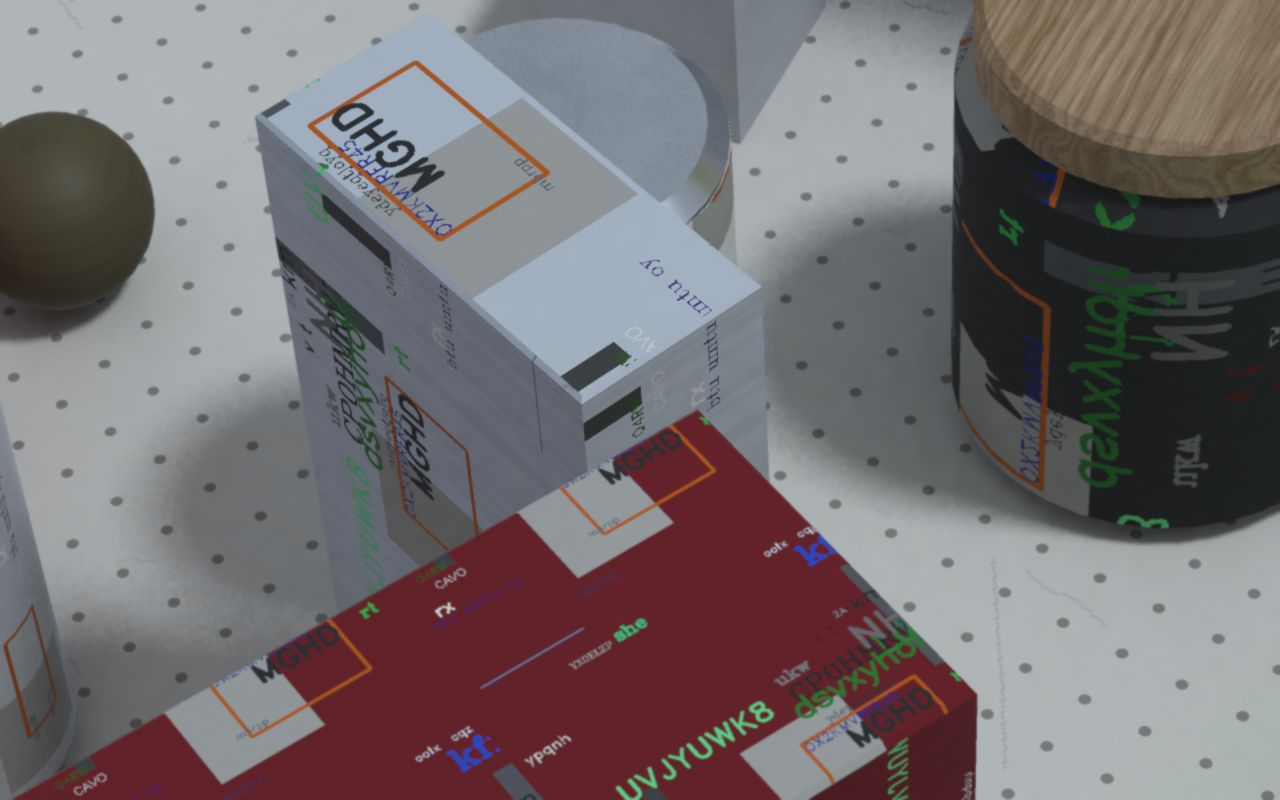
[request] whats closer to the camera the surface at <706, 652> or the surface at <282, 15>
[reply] the surface at <706, 652>
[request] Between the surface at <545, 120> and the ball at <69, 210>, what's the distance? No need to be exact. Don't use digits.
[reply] two hundred twenty-three millimetres
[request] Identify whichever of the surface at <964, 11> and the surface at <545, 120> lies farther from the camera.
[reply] the surface at <964, 11>
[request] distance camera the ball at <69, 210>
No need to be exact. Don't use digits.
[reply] eight hundred sixty-five millimetres
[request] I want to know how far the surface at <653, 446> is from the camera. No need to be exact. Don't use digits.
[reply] five hundred three millimetres
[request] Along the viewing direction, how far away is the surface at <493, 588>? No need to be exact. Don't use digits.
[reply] four hundred ninety millimetres
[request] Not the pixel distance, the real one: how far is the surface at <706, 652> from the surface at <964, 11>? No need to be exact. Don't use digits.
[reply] four hundred eighty-two millimetres
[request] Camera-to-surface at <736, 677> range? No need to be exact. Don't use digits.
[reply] four hundred seventy-nine millimetres
